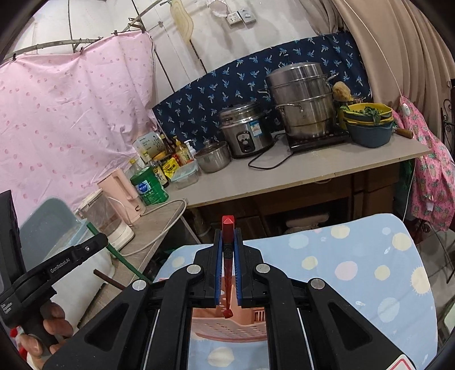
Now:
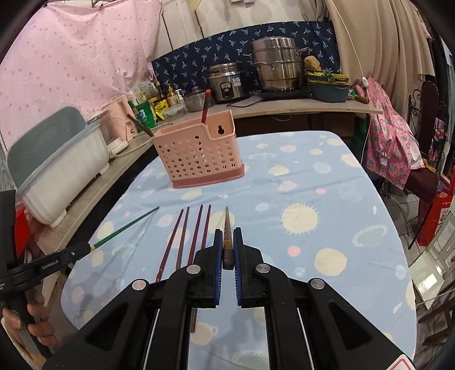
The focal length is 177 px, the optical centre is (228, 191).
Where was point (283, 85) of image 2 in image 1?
[315, 130]
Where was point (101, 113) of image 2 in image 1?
[94, 197]
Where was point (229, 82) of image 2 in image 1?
[247, 131]
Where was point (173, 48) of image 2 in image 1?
[173, 90]
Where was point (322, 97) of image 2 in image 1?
[364, 141]
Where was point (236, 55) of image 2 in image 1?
[249, 91]
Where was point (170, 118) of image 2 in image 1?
[182, 184]
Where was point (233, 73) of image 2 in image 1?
[250, 118]
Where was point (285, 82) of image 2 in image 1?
[318, 126]
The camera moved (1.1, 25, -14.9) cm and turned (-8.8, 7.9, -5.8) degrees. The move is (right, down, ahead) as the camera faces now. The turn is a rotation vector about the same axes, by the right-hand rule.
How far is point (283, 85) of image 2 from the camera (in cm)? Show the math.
In image 1: (315, 130)
Lens distortion: too large to triangulate
Depth: about 79.9 cm
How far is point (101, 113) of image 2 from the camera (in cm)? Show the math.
In image 1: (94, 197)
Lens distortion: too large to triangulate
Depth: about 58.2 cm
